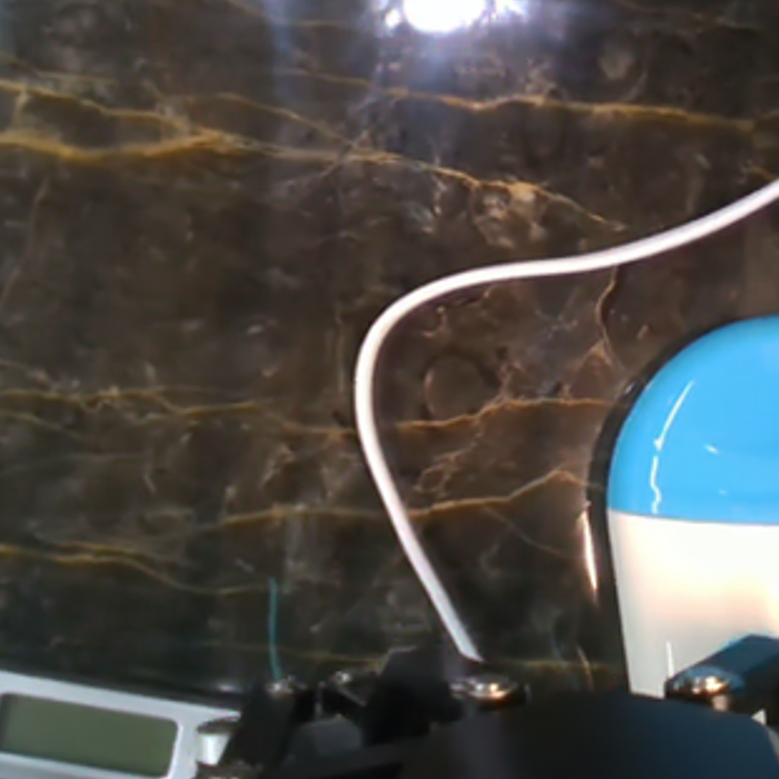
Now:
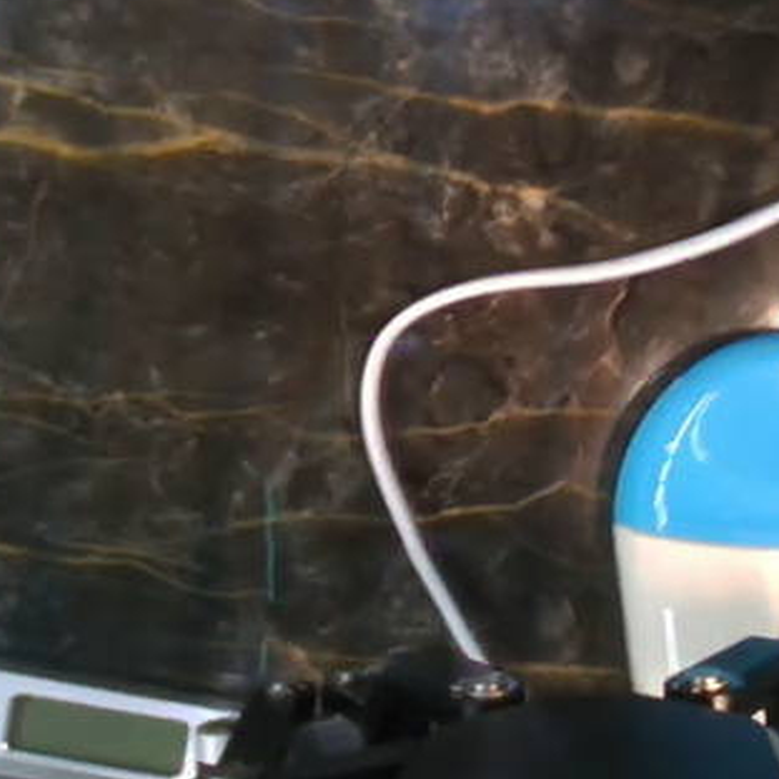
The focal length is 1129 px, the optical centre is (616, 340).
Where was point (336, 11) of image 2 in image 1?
[331, 15]
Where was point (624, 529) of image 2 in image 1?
[618, 514]
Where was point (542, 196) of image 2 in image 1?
[532, 190]
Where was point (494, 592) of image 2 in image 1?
[490, 585]
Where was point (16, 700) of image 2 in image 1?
[2, 698]
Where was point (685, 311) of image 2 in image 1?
[673, 301]
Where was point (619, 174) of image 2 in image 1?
[607, 167]
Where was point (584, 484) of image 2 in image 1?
[577, 474]
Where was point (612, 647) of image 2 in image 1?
[607, 641]
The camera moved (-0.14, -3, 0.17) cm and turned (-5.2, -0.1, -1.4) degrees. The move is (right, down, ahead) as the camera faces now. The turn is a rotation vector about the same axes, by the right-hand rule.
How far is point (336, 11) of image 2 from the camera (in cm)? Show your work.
Match in image 1: (331, 15)
Lens distortion: small
Without the rotation = (331, 15) rotated by (5.2, 0.1, 1.4) degrees = (334, -106)
Parallax in y = -106 − 11 = -117 px
Pixels from centre = -106 − 340 = -446 px
Depth = (focal length × move down − pixels from centre × move ahead) ÷ parallax = (1129 × (-3) − (-446) × 0.17) ÷ (-117) = (-3387 − (-75.82)) ÷ (-117) = -3311.18 ÷ (-117) = 28.3 cm
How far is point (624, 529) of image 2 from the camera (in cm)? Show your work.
Match in image 1: (618, 514)
Lens distortion: small
Without the rotation = (618, 514) rotated by (5.2, 0.1, 1.4) degrees = (617, 410)
Parallax in y = 410 − 529 = -119 px
Pixels from centre = 410 − 340 = 70 px
Depth = (focal length × move down − pixels from centre × move ahead) ÷ parallax = (1129 × (-3) − 70 × 0.17) ÷ (-119) = (-3387 − 11.9) ÷ (-119) = -3398.9 ÷ (-119) = 28.6 cm
